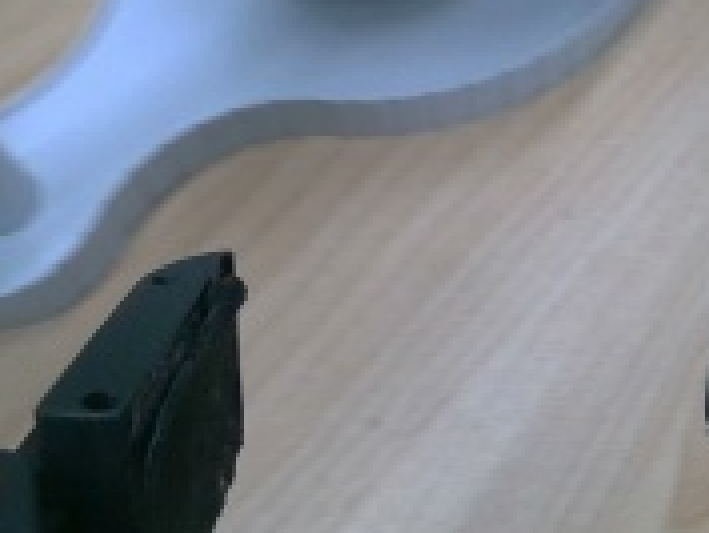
The z-distance from the camera to the spot at (422, 294) is 21.2 cm.
The spot at (334, 498) lies at roughly 19.3 cm from the camera.
The camera sees the spot at (322, 430) at a depth of 20.0 cm.
